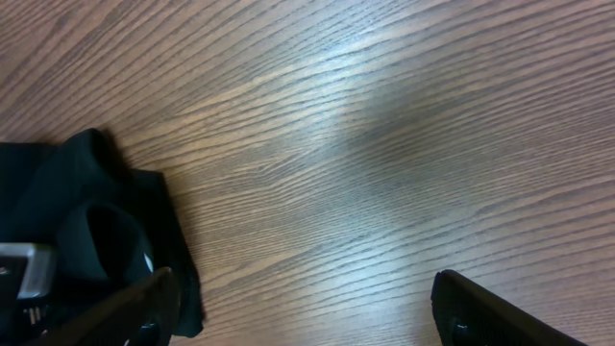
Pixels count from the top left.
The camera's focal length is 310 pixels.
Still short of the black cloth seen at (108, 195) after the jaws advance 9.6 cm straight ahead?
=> Yes
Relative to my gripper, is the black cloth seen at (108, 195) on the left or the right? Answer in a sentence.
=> Aligning the TCP with the black cloth seen at (108, 195) requires a shift to the left.
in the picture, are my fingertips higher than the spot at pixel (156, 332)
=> Yes.
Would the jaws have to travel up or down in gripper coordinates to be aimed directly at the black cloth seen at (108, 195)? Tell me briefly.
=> The gripper should go down.
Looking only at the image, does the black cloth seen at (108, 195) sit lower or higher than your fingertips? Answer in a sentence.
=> The black cloth seen at (108, 195) is higher in the image.
